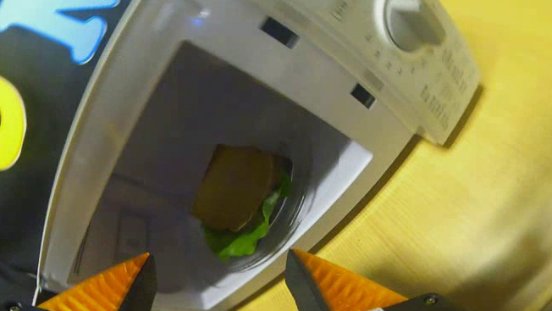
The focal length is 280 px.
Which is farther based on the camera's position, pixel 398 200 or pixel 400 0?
pixel 398 200

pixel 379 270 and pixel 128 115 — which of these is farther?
pixel 379 270

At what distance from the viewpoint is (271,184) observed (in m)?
0.23

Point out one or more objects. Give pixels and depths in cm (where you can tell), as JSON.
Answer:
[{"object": "dark turntable plate", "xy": [292, 219], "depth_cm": 23.6}, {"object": "microwave", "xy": [262, 44], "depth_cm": 12.0}, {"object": "yellow wooden worktop", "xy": [516, 172]}, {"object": "food", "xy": [239, 197]}, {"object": "dial", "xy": [408, 19], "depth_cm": 11.6}]

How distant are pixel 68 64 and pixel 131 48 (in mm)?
479

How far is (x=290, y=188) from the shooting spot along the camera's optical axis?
23.8 centimetres

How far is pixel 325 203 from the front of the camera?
22.2cm

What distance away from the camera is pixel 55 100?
0.43m

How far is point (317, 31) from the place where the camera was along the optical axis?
119mm

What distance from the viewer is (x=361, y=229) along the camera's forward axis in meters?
0.24

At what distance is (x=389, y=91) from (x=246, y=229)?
17.1cm

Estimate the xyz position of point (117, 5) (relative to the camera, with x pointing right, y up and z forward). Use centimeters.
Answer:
(-28.5, 33.3, 39.0)

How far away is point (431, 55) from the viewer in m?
0.14

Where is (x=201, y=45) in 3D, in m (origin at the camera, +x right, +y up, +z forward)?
(-0.031, 0.057, 0.112)

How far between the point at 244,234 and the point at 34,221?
0.67 meters

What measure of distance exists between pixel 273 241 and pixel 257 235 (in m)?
0.02

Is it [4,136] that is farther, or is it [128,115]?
[4,136]

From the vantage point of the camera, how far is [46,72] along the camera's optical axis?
1.284 ft
